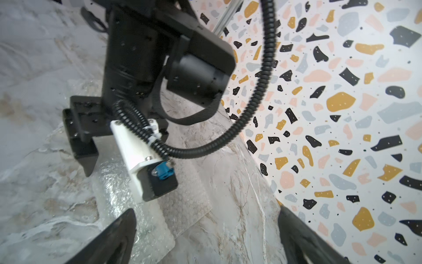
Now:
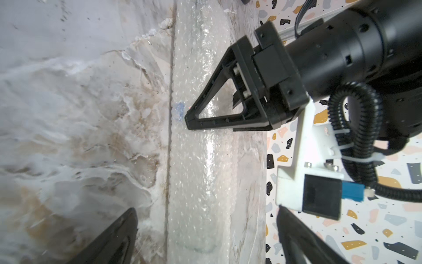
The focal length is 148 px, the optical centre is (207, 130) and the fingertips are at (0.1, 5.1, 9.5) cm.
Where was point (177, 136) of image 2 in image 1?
[104, 178]
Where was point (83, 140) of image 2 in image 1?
[22, 213]
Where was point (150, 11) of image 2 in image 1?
[55, 114]
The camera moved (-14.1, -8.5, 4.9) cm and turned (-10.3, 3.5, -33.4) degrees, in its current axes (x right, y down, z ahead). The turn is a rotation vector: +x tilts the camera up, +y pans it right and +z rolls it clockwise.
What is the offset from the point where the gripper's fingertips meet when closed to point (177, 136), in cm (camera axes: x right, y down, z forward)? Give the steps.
Match in image 1: (104, 178)
Lens distortion: small
Corrected for the turn = (104, 178) rotated by (10.3, -3.5, 33.4) degrees = (88, 84)
Shift in x = 88 − 177 = -89 px
Pixels from centre = 88 − 207 = -119 px
Depth = (focal length × move right − pixels from centre × move ahead) / shift = (148 × (-14.1) − (-119) × 4.9) / (-89) = (-2086.8 − (-583.1)) / (-89) = -1503.7 / (-89) = 16.9 cm
Right of the camera ≈ -3.5 cm
Down from the camera ≈ 0.5 cm
Offset = (right, down, depth) − fingertips = (-3.5, 0.5, 16.9) − (0.1, 5.1, 9.5) = (-3.6, -4.6, 7.4) cm
If I closed now, would that point be between the fingertips? no
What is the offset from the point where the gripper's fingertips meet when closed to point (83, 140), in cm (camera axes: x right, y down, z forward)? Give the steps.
Match in image 1: (22, 213)
Lens distortion: small
Corrected for the turn = (22, 213) rotated by (10.3, -3.5, 33.4) degrees = (-9, 66)
Shift in x = -9 − 83 = -92 px
Pixels from centre = -9 − 207 = -216 px
Depth = (focal length × move right − pixels from centre × move ahead) / shift = (148 × (-14.1) − (-216) × 4.9) / (-92) = (-2086.8 − (-1058.4)) / (-92) = -1028.4 / (-92) = 11.2 cm
Right of the camera = (x − centre x) × depth / focal length = (83 − 207) × 11.2 / 148 = -9.4 cm
Down from the camera = (y − centre y) × depth / focal length = (140 − 130) × 11.2 / 148 = 0.8 cm
Offset = (right, down, depth) − fingertips = (-9.4, 0.8, 11.2) − (0.1, 5.1, 9.5) = (-9.5, -4.3, 1.7) cm
If I closed now, would that point be between the fingertips? no
